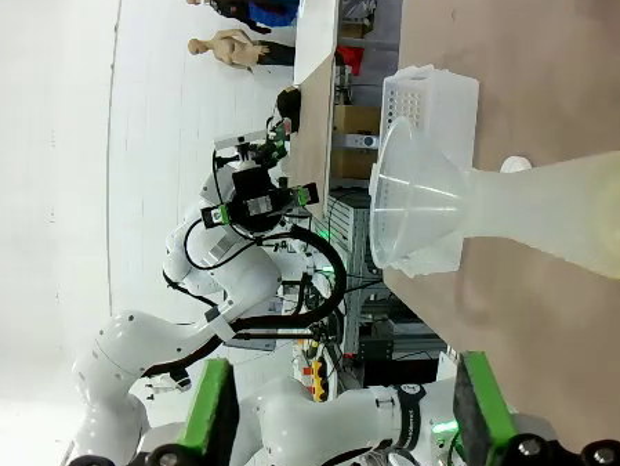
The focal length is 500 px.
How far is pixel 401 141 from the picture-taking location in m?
0.333

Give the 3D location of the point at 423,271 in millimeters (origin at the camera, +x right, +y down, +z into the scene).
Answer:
(154, 52, 670)

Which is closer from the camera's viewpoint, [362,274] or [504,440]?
[504,440]

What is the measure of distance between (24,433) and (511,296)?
12.218 ft

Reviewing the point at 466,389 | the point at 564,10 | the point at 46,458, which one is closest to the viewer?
the point at 466,389

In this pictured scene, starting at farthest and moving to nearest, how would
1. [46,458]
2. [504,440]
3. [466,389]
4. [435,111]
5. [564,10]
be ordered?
[46,458] > [435,111] > [564,10] > [466,389] > [504,440]

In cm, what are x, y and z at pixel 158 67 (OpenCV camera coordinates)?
(-112.7, -122.9, 346.6)

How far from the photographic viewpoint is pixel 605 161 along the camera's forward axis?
340 millimetres

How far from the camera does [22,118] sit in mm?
3316

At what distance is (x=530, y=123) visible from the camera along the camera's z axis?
513mm

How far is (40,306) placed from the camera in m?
3.676

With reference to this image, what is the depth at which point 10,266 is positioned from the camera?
3.547m

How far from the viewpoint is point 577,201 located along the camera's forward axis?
0.323m

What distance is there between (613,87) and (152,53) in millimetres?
3579

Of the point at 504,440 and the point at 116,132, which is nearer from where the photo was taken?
the point at 504,440

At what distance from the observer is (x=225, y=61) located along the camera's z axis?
3.402 meters

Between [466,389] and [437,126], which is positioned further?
[437,126]

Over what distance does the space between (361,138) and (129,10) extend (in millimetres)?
2493

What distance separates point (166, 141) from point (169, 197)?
421 mm

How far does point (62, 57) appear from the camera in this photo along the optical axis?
328.3 centimetres

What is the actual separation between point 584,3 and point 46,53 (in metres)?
3.797

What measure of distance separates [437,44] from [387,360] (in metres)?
1.632

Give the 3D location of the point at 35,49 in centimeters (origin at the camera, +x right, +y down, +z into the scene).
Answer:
(-207.6, -139.4, 321.7)
